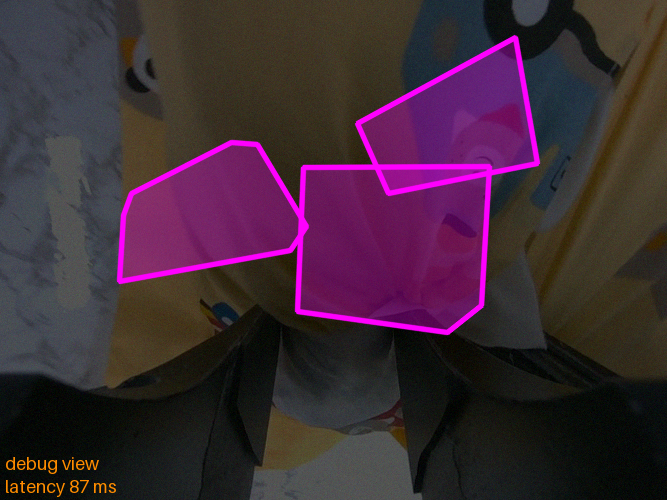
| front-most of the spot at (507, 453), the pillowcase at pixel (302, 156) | spot at (507, 453) |
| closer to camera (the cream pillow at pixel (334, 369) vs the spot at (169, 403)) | spot at (169, 403) |
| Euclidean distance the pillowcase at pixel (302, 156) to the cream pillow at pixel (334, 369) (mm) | 74 |
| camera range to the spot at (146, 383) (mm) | 77 |
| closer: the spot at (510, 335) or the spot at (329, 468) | spot at (510, 335) |
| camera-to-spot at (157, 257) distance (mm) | 174 |
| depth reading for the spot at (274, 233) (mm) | 126 |
